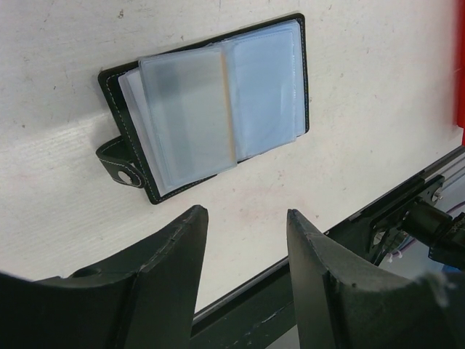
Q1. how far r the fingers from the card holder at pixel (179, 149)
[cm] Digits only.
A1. 10.0

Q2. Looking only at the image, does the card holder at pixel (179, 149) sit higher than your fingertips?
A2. yes

